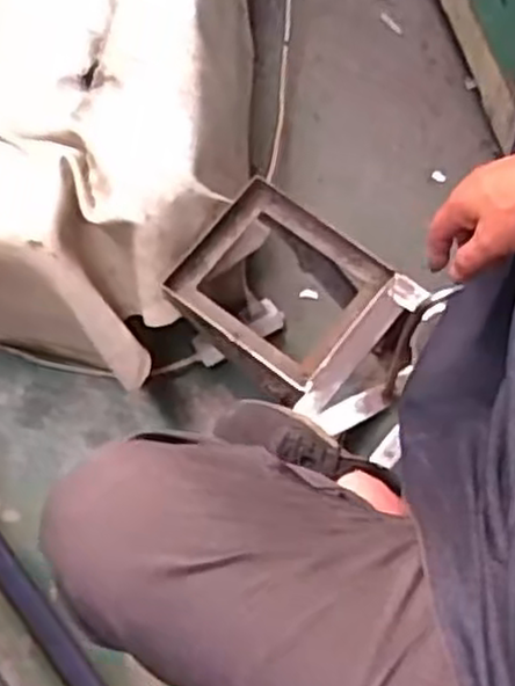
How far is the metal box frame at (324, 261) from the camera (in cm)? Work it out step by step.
Edges: (205, 233), (386, 385)
Real span ≈ 28.5 cm
Span in the image = √((386 − 205)² + (385 − 233)²) = 236 px
Focal length ≈ 870 px
Distance from the camera = focal length × real span ÷ span in the image = 870 × 28.5 ÷ 236 = 105.1 cm
